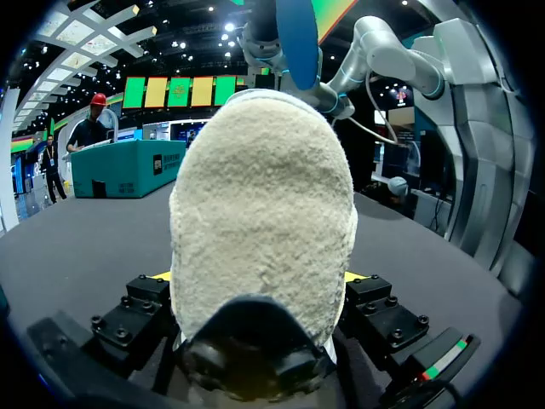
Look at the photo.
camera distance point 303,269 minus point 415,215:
-84.3 cm.
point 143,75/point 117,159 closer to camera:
Point 117,159.
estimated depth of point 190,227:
5.3 cm.
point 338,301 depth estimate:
5.6 cm.
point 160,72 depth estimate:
367.0 cm.
